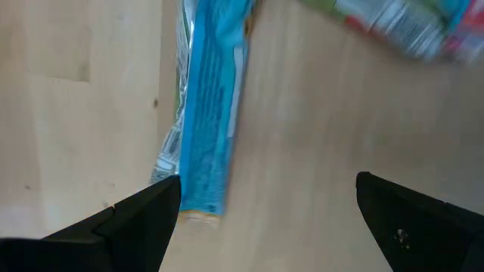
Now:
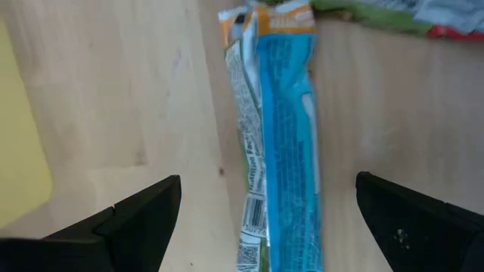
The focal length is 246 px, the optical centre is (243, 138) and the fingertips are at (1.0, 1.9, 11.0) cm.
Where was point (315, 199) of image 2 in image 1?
[226, 141]
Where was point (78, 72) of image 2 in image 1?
out of view
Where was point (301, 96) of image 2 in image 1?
[233, 48]
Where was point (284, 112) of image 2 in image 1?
[213, 54]
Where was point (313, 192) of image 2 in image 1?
[226, 134]
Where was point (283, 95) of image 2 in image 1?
[217, 40]
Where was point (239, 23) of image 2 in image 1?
out of view
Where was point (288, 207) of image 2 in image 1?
[200, 142]
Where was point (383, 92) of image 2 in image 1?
[303, 65]
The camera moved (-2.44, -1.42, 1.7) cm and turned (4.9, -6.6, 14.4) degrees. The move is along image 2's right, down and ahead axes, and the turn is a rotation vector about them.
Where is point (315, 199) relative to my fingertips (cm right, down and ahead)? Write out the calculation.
Match in image 1: (226, 141)
Lens distortion: small
Without the rotation = (226, 141) rotated by (-4.9, 6.6, -14.4) degrees = (258, 163)
Disparity in x = 258 - 315 = -57 px
Pixels from centre = 258 - 243 = 15 px
Depth = (focal length * move right - pixels from centre * move ahead) / disparity = (246 * (-2.44) - 15 * 1.7) / (-57) = (-600.24 - 25.5) / (-57) = -625.74 / (-57) = 11.0 cm
Right of the camera = (x - centre x) * depth / focal length = (315 - 243) * 11.0 / 246 = 3.2 cm
Down from the camera = (y - centre y) * depth / focal length = (199 - 138) * 11.0 / 246 = 2.7 cm
Offset = (right, down, depth) - fingertips = (3.2, 2.7, 11.0) - (1.0, 1.9, 11.0) = (2.2, 0.8, 0.0) cm
Between the fingers? maybe
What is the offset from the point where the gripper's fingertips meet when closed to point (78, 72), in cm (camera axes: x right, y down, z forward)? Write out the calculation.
Match in image 1: out of view, so can't triangulate
Depth: about 14.1 cm
Right of the camera: about -9.6 cm
Down from the camera: about -3.9 cm
Offset = (right, down, depth) - fingertips = (-9.6, -3.9, 14.1) - (1.0, 1.9, 11.0) = (-10.6, -5.8, 3.1) cm
Between the fingers? no
